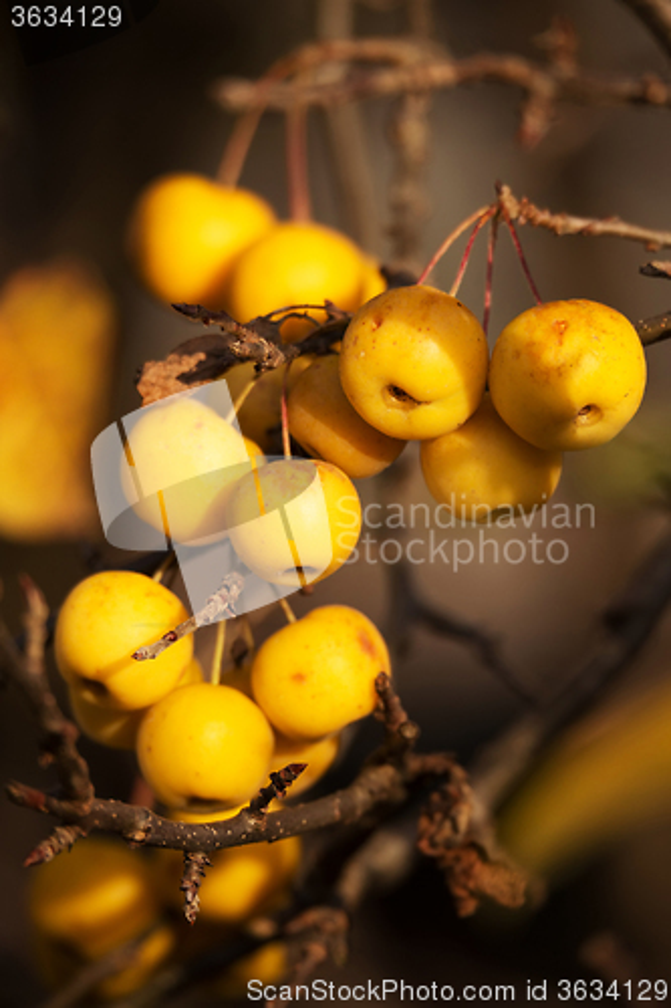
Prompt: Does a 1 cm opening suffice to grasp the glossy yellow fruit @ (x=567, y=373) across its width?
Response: no

